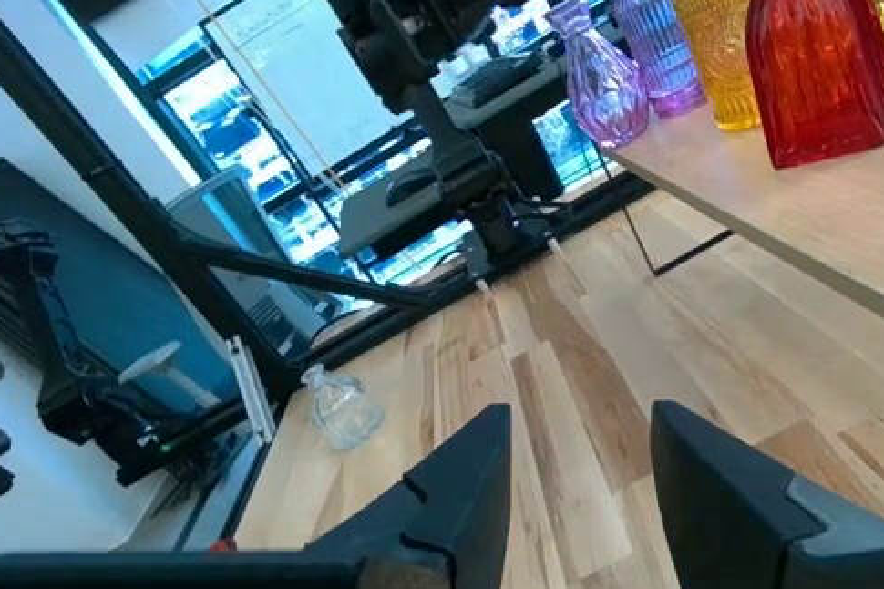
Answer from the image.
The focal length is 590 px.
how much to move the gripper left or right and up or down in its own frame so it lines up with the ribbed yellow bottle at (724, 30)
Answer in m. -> 0.101 m right, 0.096 m up
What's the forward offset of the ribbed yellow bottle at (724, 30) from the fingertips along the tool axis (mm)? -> 276 mm
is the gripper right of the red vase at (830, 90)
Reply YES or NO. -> NO
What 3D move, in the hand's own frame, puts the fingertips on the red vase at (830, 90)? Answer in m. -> 0.125 m right, 0.063 m up, 0.188 m forward
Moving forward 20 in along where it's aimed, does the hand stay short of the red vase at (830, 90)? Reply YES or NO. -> NO
